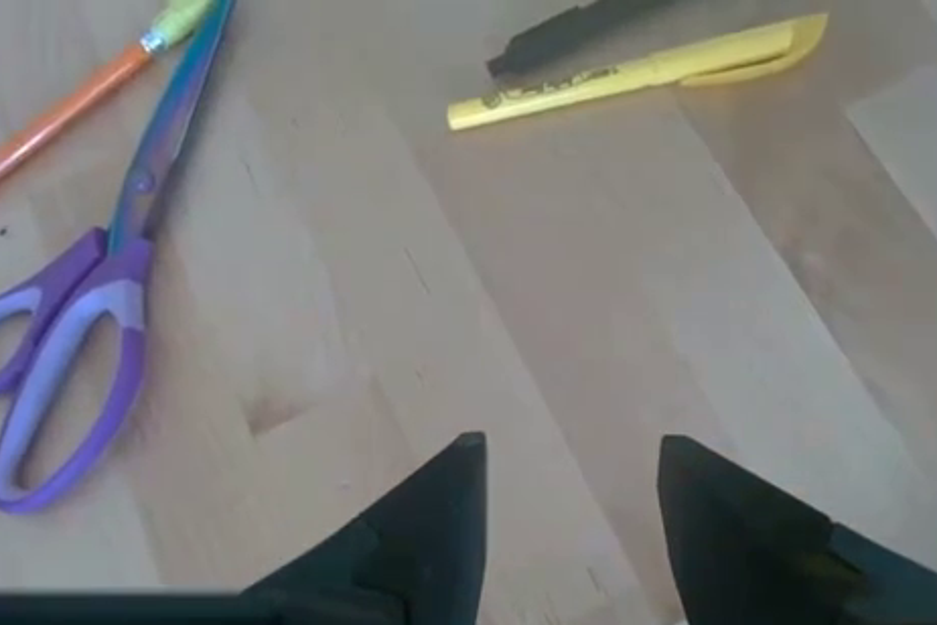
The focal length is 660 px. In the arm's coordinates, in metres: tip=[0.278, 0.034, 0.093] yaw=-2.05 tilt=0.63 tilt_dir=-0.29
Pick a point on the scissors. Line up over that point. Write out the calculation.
Scissors: at (88, 287)
Going straight down, the gripper lands at: (587, 505)
Gap right in the image: about -0.172 m
Gap up in the image: about 0.074 m
Image right, in the arm's axes = (cos(yaw), sin(yaw)) = (cos(-2.05), sin(-2.05)) = (-0.461, -0.887)
Image up, in the arm's axes = (-sin(yaw), cos(yaw)) = (0.887, -0.461)
Move = gap right * image right + gap up * image up = -0.172 * (-0.461, -0.887) + 0.074 * (0.887, -0.461) = (0.145, 0.118) m
Target = tip + move = (0.278, 0.034) + (0.145, 0.118) = (0.423, 0.152) m
Distance to move = sqrt(0.145^2 + 0.118^2) = 0.187 m
Lined up to begin with (within 0.02 m)? 0.187 >= 0.02, so no
